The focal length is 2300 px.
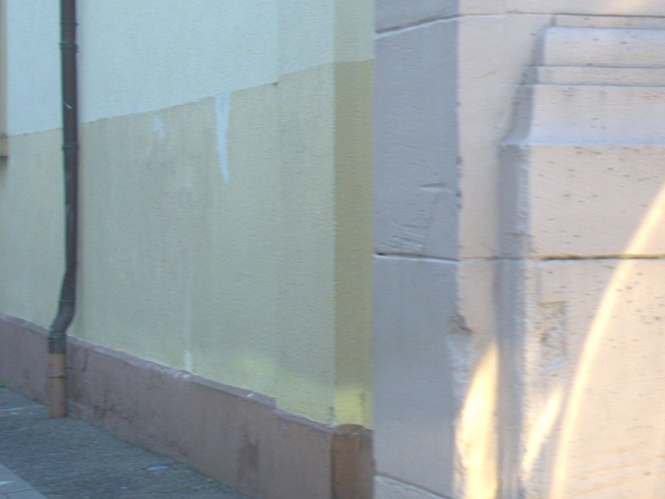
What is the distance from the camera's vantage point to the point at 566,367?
3.22m

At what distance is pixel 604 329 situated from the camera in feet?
10.6

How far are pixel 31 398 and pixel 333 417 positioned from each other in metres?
7.06

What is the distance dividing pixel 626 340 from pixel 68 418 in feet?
35.2

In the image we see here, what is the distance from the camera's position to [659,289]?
3.23 metres

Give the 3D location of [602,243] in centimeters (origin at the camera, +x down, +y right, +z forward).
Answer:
(-1, 38, 323)

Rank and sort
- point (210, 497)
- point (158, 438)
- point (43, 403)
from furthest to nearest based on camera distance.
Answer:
point (43, 403), point (158, 438), point (210, 497)

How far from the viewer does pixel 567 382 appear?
10.5 ft

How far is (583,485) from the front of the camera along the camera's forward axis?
3238 millimetres

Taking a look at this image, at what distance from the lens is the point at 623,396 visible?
127 inches

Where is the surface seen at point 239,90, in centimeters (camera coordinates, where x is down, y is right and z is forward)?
(-71, -42, 1036)

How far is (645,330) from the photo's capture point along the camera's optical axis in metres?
3.23

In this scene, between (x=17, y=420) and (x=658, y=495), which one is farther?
(x=17, y=420)

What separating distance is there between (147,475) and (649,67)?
7611 millimetres

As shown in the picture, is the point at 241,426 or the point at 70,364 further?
the point at 70,364

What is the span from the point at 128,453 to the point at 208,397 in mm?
1085

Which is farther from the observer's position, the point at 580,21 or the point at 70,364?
the point at 70,364

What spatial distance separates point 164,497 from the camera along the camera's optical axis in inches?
392

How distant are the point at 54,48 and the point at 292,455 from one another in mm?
7304

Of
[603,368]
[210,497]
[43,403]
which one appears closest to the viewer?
[603,368]

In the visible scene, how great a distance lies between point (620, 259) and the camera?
10.6ft

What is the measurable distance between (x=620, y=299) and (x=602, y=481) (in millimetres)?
254

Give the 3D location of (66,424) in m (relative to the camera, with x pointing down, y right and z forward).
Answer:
(1.01, -1.54, 13.47)
